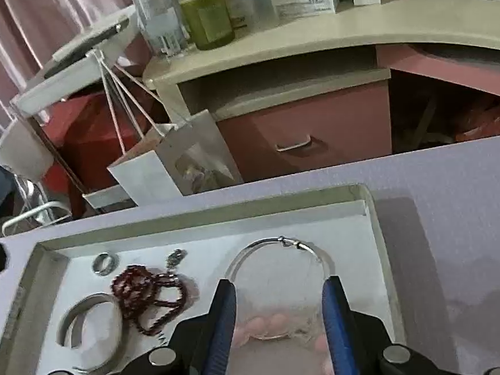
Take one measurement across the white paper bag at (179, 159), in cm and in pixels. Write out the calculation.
Real size ≈ 20.1 cm
Edge pixels: (116, 180), (226, 145)
Size in pixels = √((226 - 116)² + (180 - 145)²) = 115 px
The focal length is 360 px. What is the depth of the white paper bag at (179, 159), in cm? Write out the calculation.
Distance = focal length · real size / size in pixels = 360 · 20.1 / 115 = 62.9 cm
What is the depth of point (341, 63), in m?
0.589
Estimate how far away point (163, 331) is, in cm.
21.9
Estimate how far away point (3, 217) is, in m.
0.914
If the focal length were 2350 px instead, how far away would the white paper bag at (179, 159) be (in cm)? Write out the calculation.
Distance = focal length · real size / size in pixels = 2350 · 20.1 / 115 = 410.7 cm
